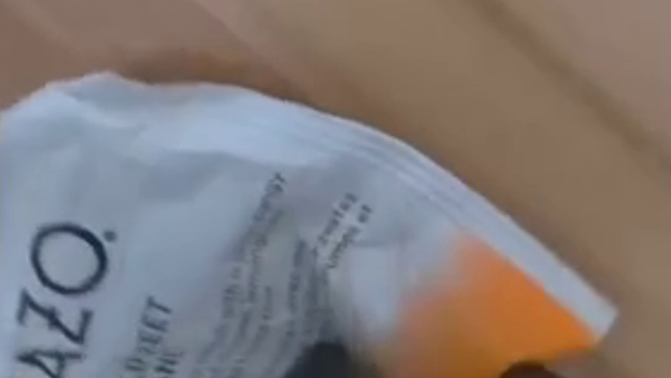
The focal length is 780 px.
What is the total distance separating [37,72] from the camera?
9.0cm

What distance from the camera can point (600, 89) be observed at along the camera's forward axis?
0.09 metres

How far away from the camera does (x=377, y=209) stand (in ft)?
0.28

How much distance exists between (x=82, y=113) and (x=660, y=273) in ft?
0.23

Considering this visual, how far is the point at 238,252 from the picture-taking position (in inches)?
3.48

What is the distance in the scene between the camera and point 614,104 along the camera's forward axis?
0.09 metres

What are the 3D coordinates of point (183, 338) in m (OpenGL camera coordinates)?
(-0.018, -0.018, -0.091)

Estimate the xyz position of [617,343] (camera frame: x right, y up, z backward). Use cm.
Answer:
(3.4, -1.9, -9.3)

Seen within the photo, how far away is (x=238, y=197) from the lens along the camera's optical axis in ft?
0.28

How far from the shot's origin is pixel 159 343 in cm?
9.1

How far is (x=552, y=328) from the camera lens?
0.09m

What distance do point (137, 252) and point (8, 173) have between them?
0.02 meters

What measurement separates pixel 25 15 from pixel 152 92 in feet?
0.06

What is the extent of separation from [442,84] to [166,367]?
0.155ft

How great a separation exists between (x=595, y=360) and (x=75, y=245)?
0.06m

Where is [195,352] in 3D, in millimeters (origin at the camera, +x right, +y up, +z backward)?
(-17, -20, -94)

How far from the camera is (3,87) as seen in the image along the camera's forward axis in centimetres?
9.1
